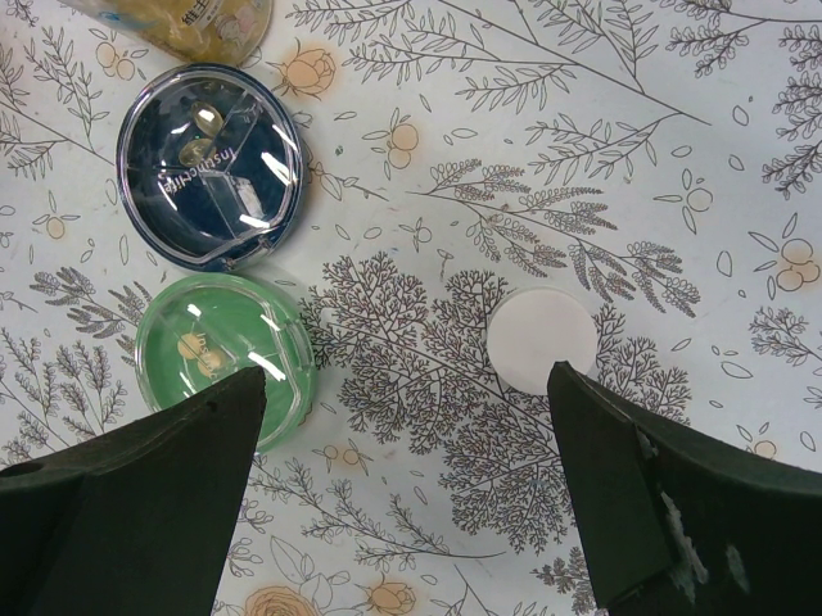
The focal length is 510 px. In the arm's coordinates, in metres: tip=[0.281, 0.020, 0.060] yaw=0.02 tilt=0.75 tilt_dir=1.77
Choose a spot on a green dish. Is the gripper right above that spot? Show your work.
Green dish: pixel (212, 326)
Where the gripper would land: (430, 345)
Offset right in the picture ≈ -0.088 m
Offset up in the picture ≈ 0.007 m
Picture right, in the arm's axes = (cos(yaw), sin(yaw)) = (cos(0.02), sin(0.02)) = (1.000, 0.020)
Picture up, in the arm's axes = (-sin(yaw), cos(yaw)) = (-0.020, 1.000)
Move = offset right × picture right + offset up × picture up = -0.088 × (1.000, 0.020) + 0.007 × (-0.020, 1.000) = (-0.088, 0.005) m
Target = tip + move = (0.281, 0.020) + (-0.088, 0.005) = (0.193, 0.025) m
Length of the move = √((-0.088)² + 0.005²) = 0.088 m
Lined up (within 0.02 m)? 0.088 ≥ 0.02, so no
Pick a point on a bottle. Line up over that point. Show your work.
Bottle: pixel (201, 31)
Where the gripper would land: (430, 345)
Offset right in the picture ≈ -0.072 m
Offset up in the picture ≈ 0.108 m
Picture right, in the arm's axes = (cos(yaw), sin(yaw)) = (cos(0.02), sin(0.02)) = (1.000, 0.020)
Picture up, in the arm's axes = (-sin(yaw), cos(yaw)) = (-0.020, 1.000)
Move = offset right × picture right + offset up × picture up = -0.072 × (1.000, 0.020) + 0.108 × (-0.020, 1.000) = (-0.074, 0.107) m
Target = tip + move = (0.281, 0.020) + (-0.074, 0.107) = (0.207, 0.127) m
Length of the move = √((-0.074)² + 0.107²) = 0.130 m
Already lined up (within 0.02 m)? 0.130 ≥ 0.02, so no
